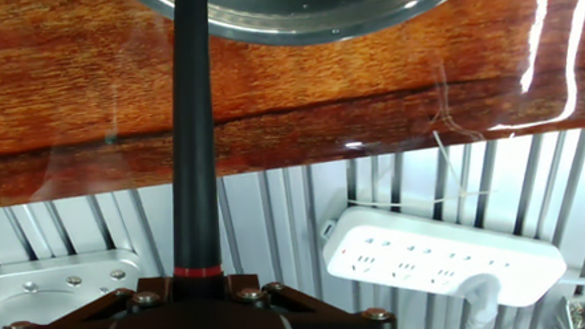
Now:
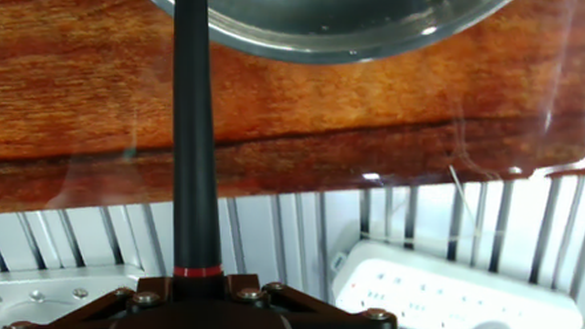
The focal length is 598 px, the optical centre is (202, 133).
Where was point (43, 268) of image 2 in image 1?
[34, 259]
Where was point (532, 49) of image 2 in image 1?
[511, 10]
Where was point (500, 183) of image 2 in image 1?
[483, 143]
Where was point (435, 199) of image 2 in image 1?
[420, 162]
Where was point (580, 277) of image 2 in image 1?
[562, 226]
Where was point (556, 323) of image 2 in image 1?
[541, 269]
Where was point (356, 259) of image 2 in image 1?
[345, 226]
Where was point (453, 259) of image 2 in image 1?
[439, 218]
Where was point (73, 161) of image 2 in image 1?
[55, 152]
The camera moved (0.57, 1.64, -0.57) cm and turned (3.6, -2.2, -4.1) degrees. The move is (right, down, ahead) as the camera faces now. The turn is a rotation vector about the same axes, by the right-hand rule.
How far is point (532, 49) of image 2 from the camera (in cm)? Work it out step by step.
Same point in image 1: (511, 10)
Lens distortion: small
With the camera's turn undone = (511, 10) rotated by (-3.6, 2.2, 4.1) degrees = (544, 70)
Disparity in y = 70 - 49 = 21 px
Pixels from centre = 70 - 133 = -63 px
Depth = (focal length * move down - pixels from centre * move ahead) / disparity = (598 * 1.64 - (-63) * (-0.57)) / 21 = (980.72 - 35.91) / 21 = 944.81 / 21 = 45.0 cm
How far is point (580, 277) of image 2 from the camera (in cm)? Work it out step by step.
Same point in image 1: (562, 226)
Lens distortion: small
With the camera's turn undone = (562, 226) rotated by (-3.6, 2.2, 4.1) degrees = (590, 295)
Disparity in y = 295 - 277 = 18 px
Pixels from centre = 295 - 133 = 162 px
Depth = (focal length * move down - pixels from centre * move ahead) / disparity = (598 * 1.64 - 162 * (-0.57)) / 18 = (980.72 - (-92.34)) / 18 = 1073.06 / 18 = 59.6 cm
